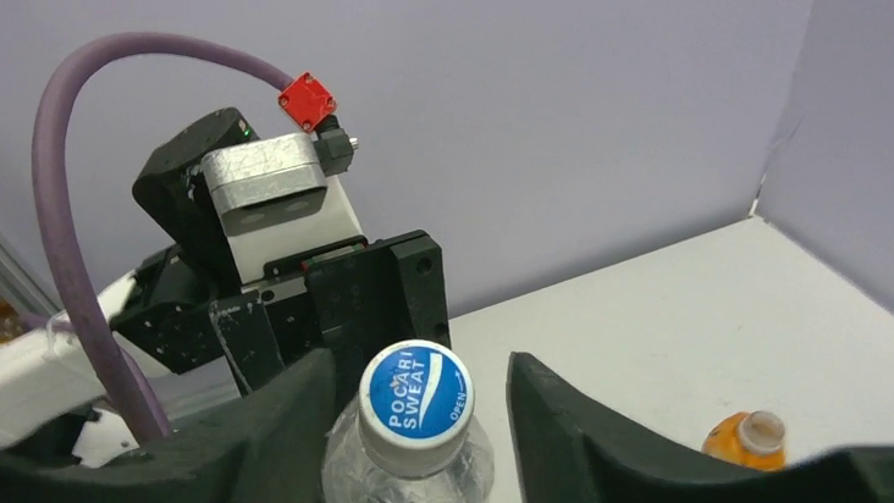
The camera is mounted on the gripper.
If this photo were mirrored by mistake, on which side of the orange bottle at column 744, row 440 would the white cap at column 417, row 397 appear, right or left?
(A) right
(B) left
Answer: (A) right
Is the white cap at column 417, row 397's pixel column index in the image higher than the orange bottle at column 744, row 440's?
(A) yes
(B) no
Answer: (B) no
Which direction should the orange bottle at column 744, row 440 be pushed, toward the camera or away from the camera, so it ends up the same distance from the lens as the white cap at column 417, row 397?
(A) toward the camera
(B) away from the camera
Answer: (A) toward the camera
